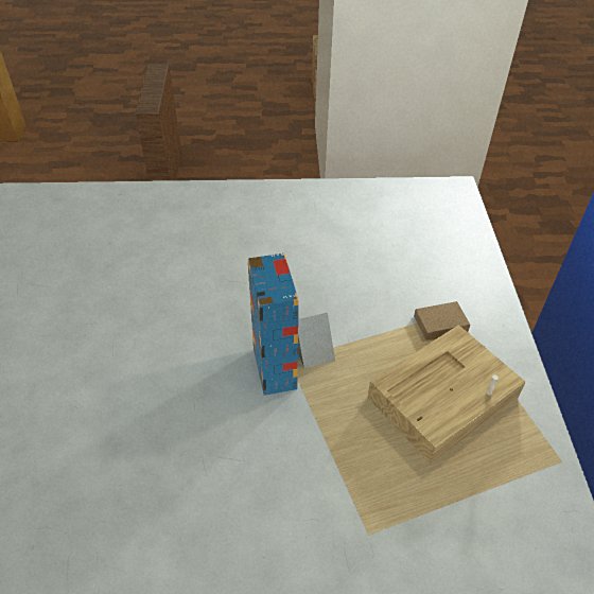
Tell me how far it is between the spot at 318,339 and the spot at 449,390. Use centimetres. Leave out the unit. 24
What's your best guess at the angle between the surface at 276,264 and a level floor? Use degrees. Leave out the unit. 0
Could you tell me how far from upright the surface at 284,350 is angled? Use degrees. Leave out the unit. 0
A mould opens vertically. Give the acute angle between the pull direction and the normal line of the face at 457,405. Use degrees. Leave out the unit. 0
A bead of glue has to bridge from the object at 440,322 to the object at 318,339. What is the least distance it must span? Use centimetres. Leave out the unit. 17
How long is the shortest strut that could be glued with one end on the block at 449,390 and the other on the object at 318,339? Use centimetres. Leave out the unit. 9
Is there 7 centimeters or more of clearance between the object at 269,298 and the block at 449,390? yep
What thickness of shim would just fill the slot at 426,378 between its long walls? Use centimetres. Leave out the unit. 4
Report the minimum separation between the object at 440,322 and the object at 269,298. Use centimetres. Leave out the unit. 25
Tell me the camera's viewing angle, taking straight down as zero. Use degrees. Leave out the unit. 43
